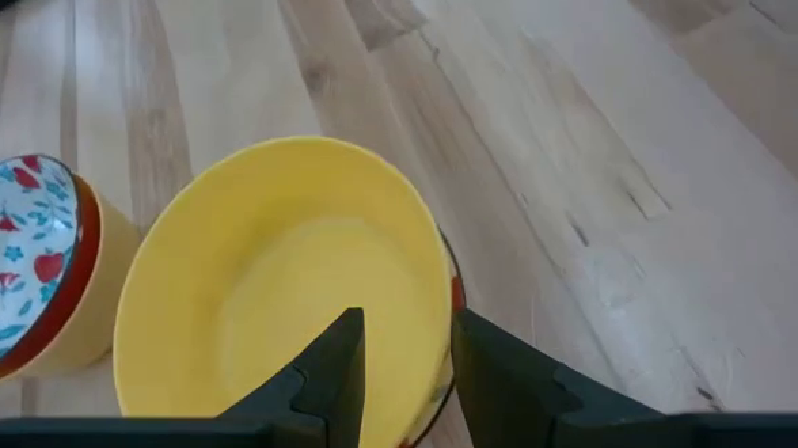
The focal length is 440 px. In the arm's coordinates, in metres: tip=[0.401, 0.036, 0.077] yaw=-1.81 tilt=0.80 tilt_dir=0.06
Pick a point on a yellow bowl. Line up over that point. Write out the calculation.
Yellow bowl: pixel (296, 238)
Spot straight below the gripper: (452, 370)
Gap right in the picture ~ -0.053 m
Gap up in the picture ~ 0.047 m
Picture right, in the arm's axes = (cos(yaw), sin(yaw)) = (cos(-1.81), sin(-1.81)) = (-0.237, -0.972)
Picture up, in the arm's axes = (-sin(yaw), cos(yaw)) = (0.972, -0.237)
Move = gap right * picture right + gap up * picture up = -0.053 * (-0.237, -0.972) + 0.047 * (0.972, -0.237) = (0.058, 0.040) m
New position = tip + move = (0.401, 0.036) + (0.058, 0.040) = (0.459, 0.076) m
Distance to move = sqrt(0.058**2 + 0.040**2) = 0.070 m
Lined up before moving (within 0.02 m)? 0.070 >= 0.02, so no
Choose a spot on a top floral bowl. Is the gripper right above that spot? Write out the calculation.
Top floral bowl: pixel (3, 230)
Spot straight below the gripper: (452, 370)
Gap right in the picture ~ -0.256 m
Gap up in the picture ~ 0.085 m
Picture right, in the arm's axes = (cos(yaw), sin(yaw)) = (cos(-1.81), sin(-1.81)) = (-0.237, -0.972)
Picture up, in the arm's axes = (-sin(yaw), cos(yaw)) = (0.972, -0.237)
Move = gap right * picture right + gap up * picture up = -0.256 * (-0.237, -0.972) + 0.085 * (0.972, -0.237) = (0.143, 0.229) m
New position = tip + move = (0.401, 0.036) + (0.143, 0.229) = (0.544, 0.265) m
Distance to move = sqrt(0.143**2 + 0.229**2) = 0.270 m
Lined up (within 0.02 m)? 0.270 >= 0.02, so no
